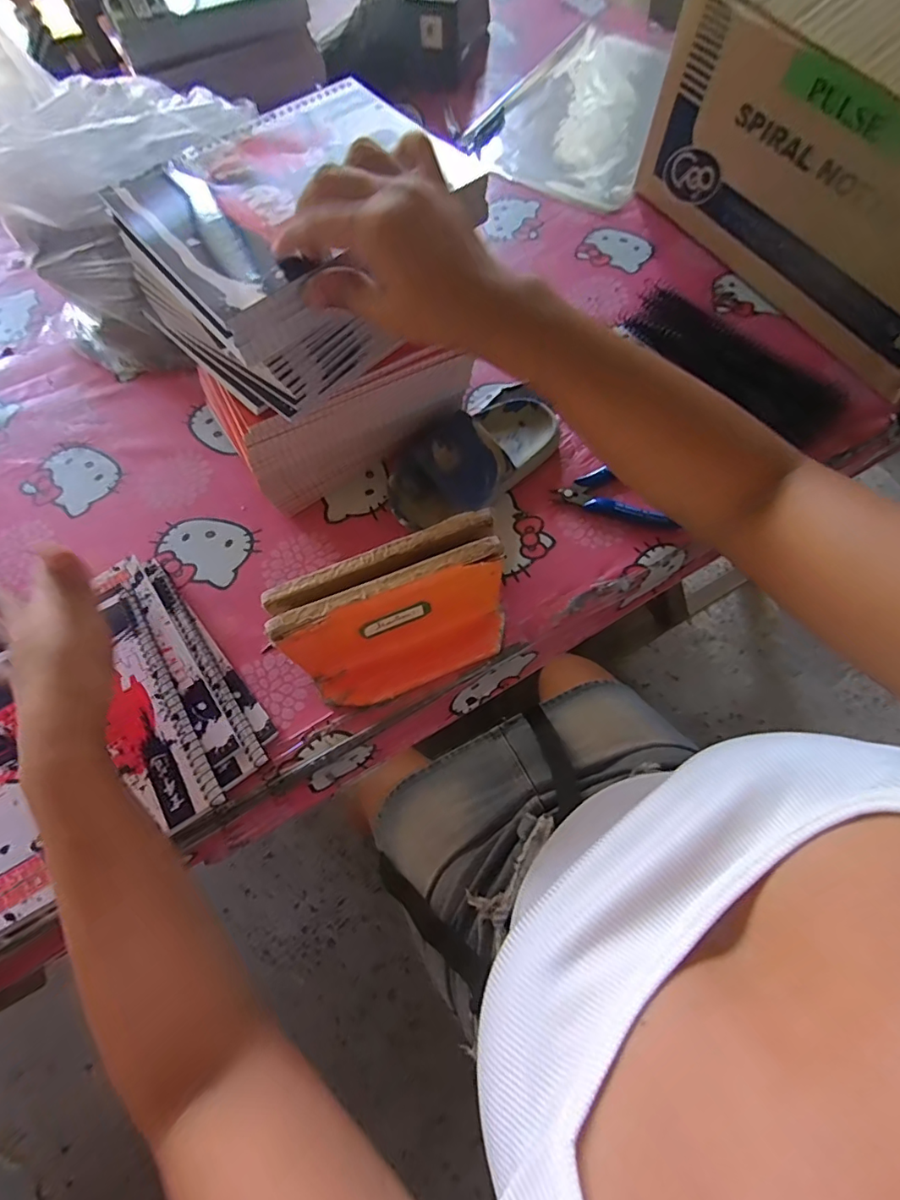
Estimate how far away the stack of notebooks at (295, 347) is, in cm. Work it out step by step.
Edges: (185, 151), (354, 478)
Physical size: about 29.1 cm
Apparent size = sqrt((354 - 185)^2 + (478 - 151)^2) = 368 px
Focal length: about 510 px
Depth = focal length * physical size / apparent size = 510 * 29.1 / 368 = 40.3 cm
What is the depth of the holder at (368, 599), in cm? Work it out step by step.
Edges: (272, 645), (503, 554)
Physical size: about 17.7 cm
Apparent size = sqrt((503 - 272)^2 + (645 - 554)^2) = 248 px
Depth = focal length * physical size / apparent size = 510 * 17.7 / 248 = 36.4 cm
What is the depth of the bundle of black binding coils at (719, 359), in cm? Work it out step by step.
Edges: (641, 300), (831, 426)
Physical size: about 23.1 cm
Apparent size = sqrt((831 - 641)^2 + (426 - 300)^2) = 228 px
Depth = focal length * physical size / apparent size = 510 * 23.1 / 228 = 51.7 cm
